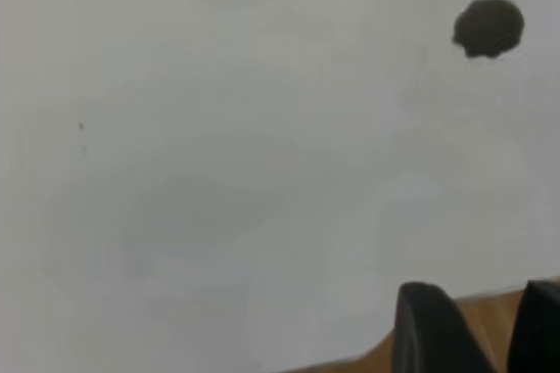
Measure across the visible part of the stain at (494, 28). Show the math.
Physical span ≈ 6.0 cm
Endpoints: (454, 28), (523, 28)
Span in pixels = 523 − 454 = 69 px
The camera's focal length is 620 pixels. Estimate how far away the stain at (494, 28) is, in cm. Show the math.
Distance = focal length × physical span / span in pixels = 620 × 6.0 / 69 = 53.9 cm
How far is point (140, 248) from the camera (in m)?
0.492
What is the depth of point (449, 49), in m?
0.554
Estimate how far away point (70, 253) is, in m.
0.492
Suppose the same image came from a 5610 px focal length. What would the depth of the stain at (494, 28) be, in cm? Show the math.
Distance = focal length × physical span / span in pixels = 5610 × 6.0 / 69 = 487.8 cm
